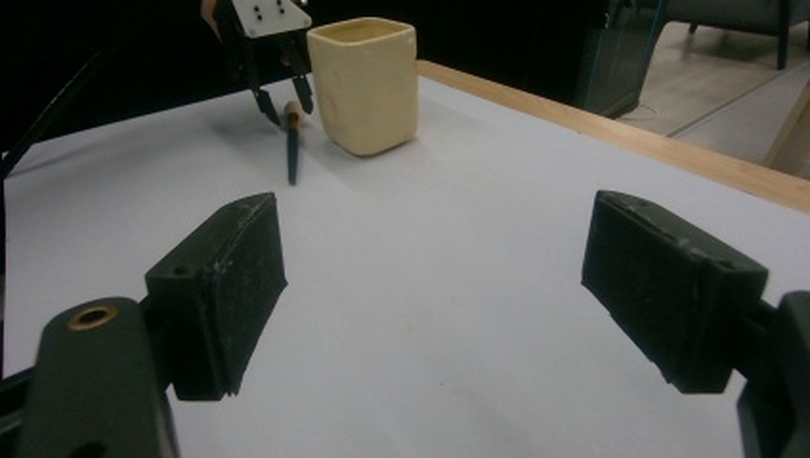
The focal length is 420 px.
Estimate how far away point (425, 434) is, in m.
0.197
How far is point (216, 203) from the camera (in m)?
0.369
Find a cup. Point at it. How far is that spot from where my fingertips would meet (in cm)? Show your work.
Where the fingertips would meet: at (437, 253), depth ≈ 11.2 cm
Cup: at (362, 48), depth ≈ 34.8 cm
Ahead = object depth − fingertip depth = 34.8 − 11.2 = 23.6 cm
Right of the fingertips ≈ -4.4 cm
Down from the fingertips ≈ -15.8 cm
Straight-line distance = √(ahead² + right² + down²) = √(23.6² + (-4.4)² + (-15.8)²) = 28.7 cm
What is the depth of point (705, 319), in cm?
7.3
